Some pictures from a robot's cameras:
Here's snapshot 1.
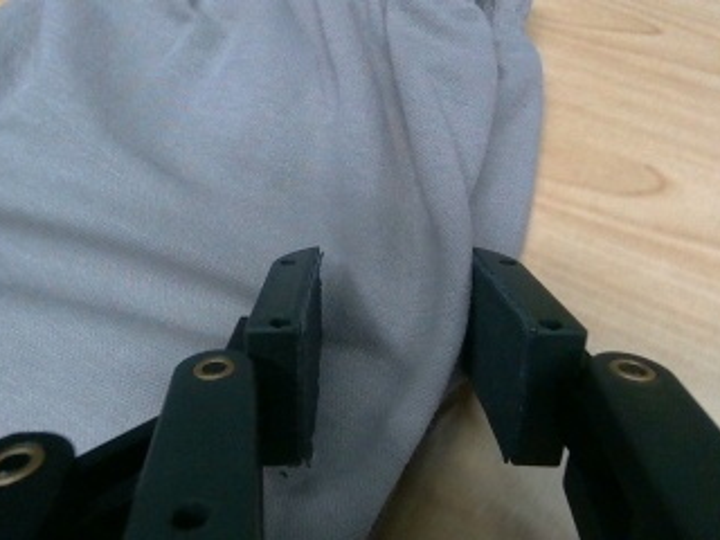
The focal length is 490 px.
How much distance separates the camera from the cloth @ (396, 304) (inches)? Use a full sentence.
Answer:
The cloth @ (396, 304) appears at a camera distance of 3.9 inches.
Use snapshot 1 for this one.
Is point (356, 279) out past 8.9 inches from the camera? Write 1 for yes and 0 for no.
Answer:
0
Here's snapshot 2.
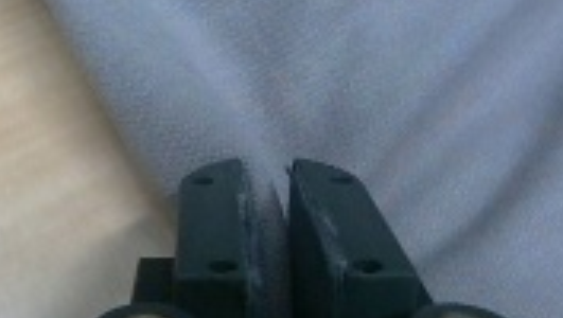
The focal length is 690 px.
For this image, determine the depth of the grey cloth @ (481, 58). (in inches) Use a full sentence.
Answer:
Measured from the camera, the grey cloth @ (481, 58) is 5.1 inches away.
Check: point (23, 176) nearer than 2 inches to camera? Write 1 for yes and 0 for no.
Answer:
0
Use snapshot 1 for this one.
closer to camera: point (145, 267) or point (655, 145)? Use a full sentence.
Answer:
Weighing point (145, 267) against point (655, 145) for camera distance, the nearer is point (145, 267).
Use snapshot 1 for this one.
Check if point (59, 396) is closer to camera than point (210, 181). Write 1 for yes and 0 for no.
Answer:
1
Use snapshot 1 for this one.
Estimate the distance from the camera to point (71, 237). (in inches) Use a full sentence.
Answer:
The distance from the camera to point (71, 237) comes out to 4.3 inches.
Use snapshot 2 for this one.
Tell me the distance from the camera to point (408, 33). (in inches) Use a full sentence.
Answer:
The distance from the camera to point (408, 33) is 5.1 inches.
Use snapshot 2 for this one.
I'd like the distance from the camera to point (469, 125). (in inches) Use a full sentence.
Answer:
The depth of point (469, 125) is 4.6 inches.
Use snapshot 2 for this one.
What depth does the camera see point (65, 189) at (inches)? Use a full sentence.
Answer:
Point (65, 189) has a depth from the camera of 4.6 inches.
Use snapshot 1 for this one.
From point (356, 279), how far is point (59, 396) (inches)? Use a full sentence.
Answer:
Going straight from point (356, 279) to point (59, 396) covers 2.4 inches.
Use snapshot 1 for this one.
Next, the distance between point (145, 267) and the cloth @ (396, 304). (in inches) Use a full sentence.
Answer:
distance from point (145, 267) to the cloth @ (396, 304) is roughly 2.1 inches
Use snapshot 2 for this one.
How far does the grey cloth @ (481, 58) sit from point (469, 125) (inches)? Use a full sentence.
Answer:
Point (469, 125) and the grey cloth @ (481, 58) sit about 0.7 inches from each other.
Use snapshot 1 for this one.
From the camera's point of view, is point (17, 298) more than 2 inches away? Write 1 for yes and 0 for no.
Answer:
1
